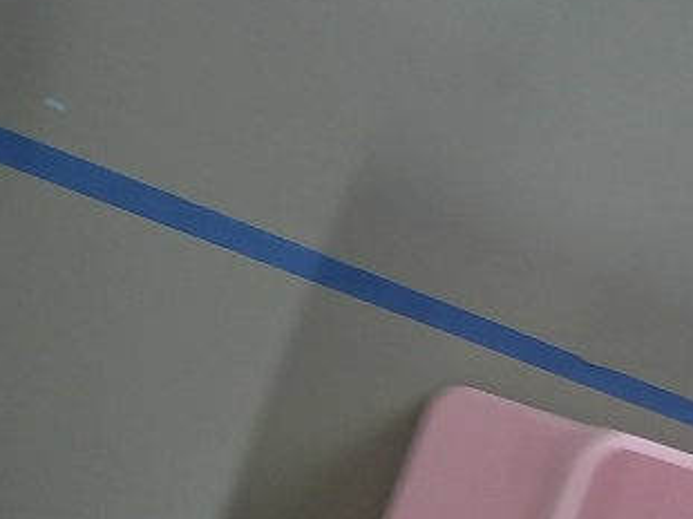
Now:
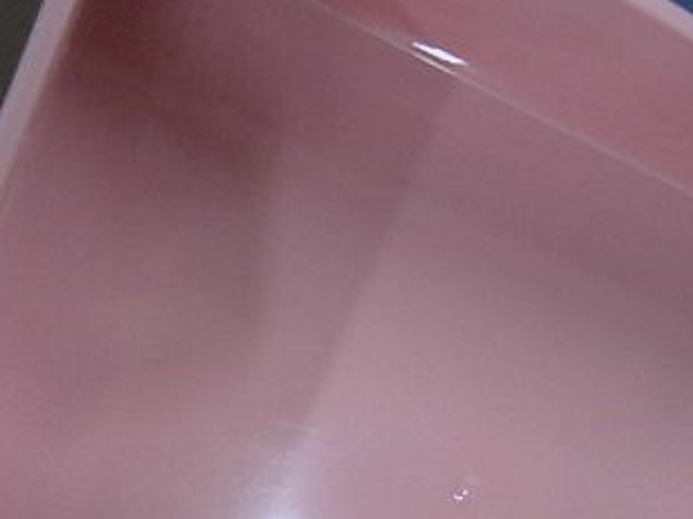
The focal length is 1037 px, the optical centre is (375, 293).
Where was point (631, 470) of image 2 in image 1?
out of view
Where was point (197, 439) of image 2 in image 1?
out of view
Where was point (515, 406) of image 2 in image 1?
out of view
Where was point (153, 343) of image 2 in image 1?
out of view
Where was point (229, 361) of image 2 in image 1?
out of view
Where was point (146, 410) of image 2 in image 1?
out of view
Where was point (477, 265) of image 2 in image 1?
out of view
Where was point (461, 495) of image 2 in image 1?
out of view
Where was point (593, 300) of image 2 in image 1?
out of view
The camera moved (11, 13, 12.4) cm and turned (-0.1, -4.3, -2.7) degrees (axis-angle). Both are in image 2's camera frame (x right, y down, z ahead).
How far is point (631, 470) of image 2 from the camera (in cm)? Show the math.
Match in image 1: out of view, so can't triangulate
Estimated depth ≈ 33.6 cm
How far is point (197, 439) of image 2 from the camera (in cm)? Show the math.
Match in image 1: out of view, so can't triangulate
Estimated depth ≈ 28.5 cm
